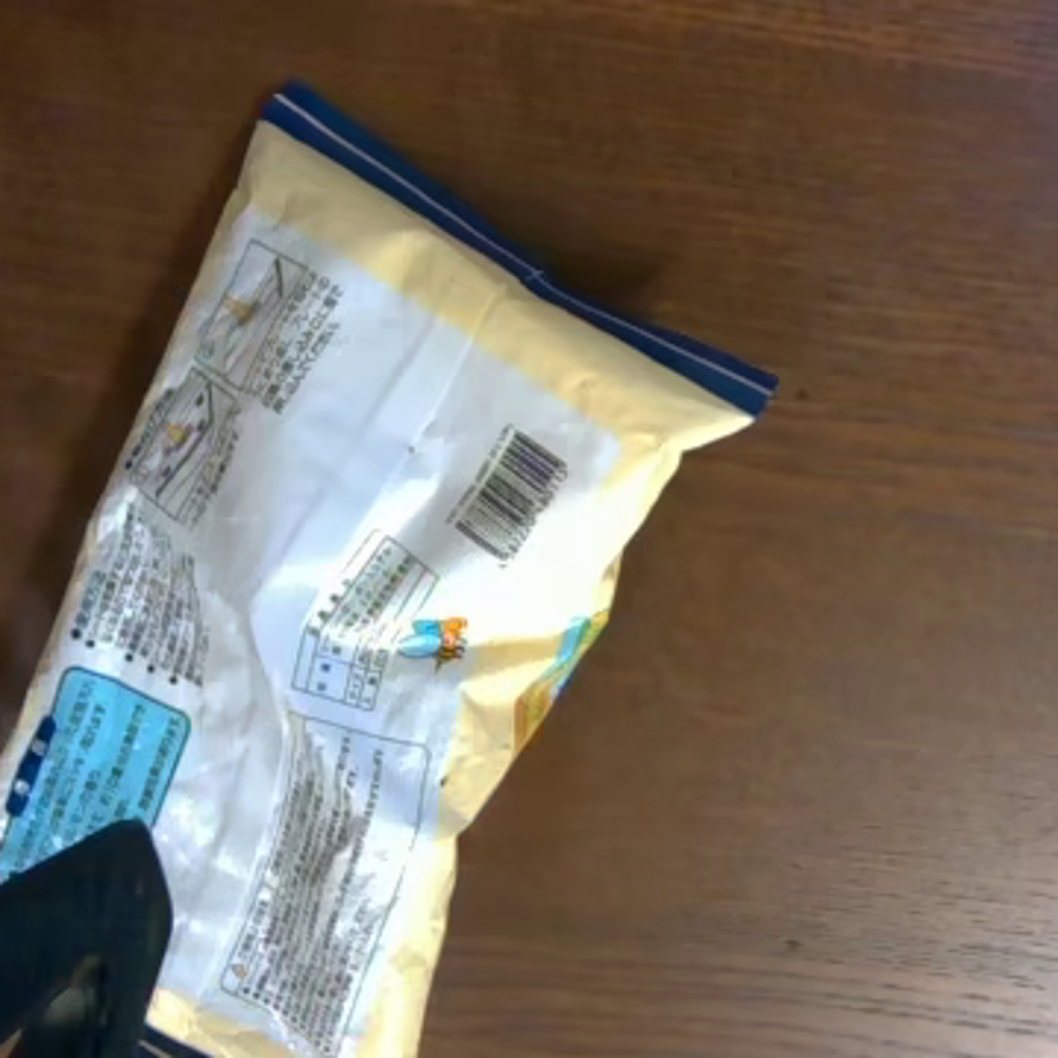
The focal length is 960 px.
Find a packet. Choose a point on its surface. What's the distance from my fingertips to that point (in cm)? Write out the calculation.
Where the fingertips would meet: pixel (632, 868), depth ≈ 9.5 cm
Packet: pixel (418, 424), depth ≈ 20.6 cm
Forward = object depth - fingertip depth = 20.6 - 9.5 = 11.1 cm
Right of the fingertips ≈ -4.7 cm
Down from the fingertips ≈ -5.7 cm
Total distance = √(forward² + right² + down²) = √(11.1² + (-4.7)² + (-5.7)²) = 13.3 cm
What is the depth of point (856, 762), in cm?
25.4
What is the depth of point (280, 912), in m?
0.225
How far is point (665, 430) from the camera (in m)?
0.205
